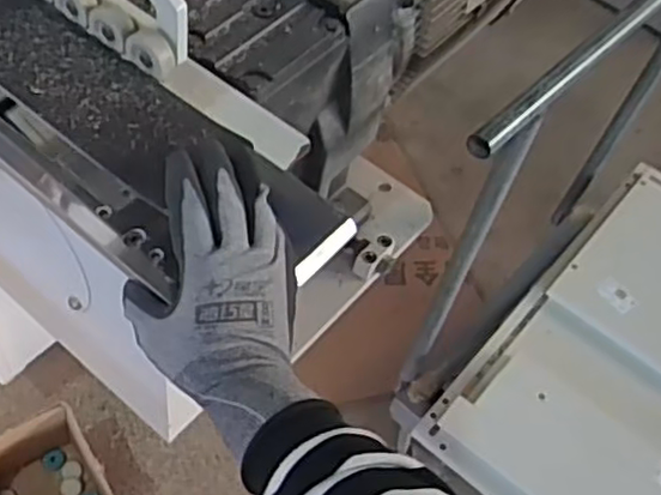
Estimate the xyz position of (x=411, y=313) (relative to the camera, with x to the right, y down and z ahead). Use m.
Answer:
(0.155, 0.135, 1.614)

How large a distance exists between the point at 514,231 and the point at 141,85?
1204mm

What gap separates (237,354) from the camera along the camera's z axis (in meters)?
0.435

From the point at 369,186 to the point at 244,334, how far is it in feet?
1.815

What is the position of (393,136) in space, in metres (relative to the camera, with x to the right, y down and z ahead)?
(0.138, -0.262, 1.887)

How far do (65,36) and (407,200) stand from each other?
50.9 cm

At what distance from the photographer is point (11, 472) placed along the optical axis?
4.104 feet

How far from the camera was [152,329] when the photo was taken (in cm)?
45.5

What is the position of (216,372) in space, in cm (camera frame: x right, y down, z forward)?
(-6.6, 7.0, 43.2)

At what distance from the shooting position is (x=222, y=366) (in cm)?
43.3

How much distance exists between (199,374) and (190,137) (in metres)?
0.165

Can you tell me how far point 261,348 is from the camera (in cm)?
44.7

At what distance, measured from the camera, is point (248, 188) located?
0.474m

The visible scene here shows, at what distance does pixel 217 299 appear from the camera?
437 mm

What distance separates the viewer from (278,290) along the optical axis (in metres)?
0.464

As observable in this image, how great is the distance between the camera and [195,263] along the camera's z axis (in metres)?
0.443

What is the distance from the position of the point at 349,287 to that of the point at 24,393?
777mm
